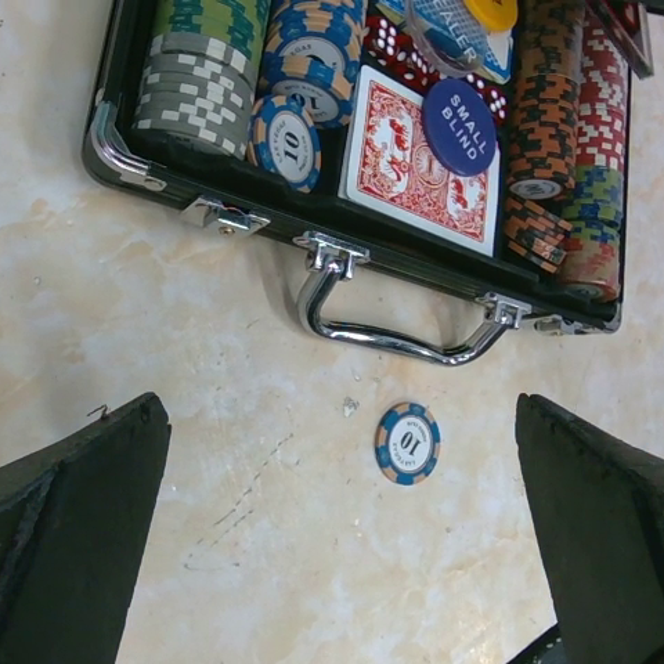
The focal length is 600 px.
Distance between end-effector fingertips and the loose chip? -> 15.1 cm
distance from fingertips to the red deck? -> 16.5 cm
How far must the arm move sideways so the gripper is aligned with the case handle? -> 2.4 cm to the right
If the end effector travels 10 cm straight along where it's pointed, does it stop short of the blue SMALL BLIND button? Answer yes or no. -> Yes
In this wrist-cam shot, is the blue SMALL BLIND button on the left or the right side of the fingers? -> Right
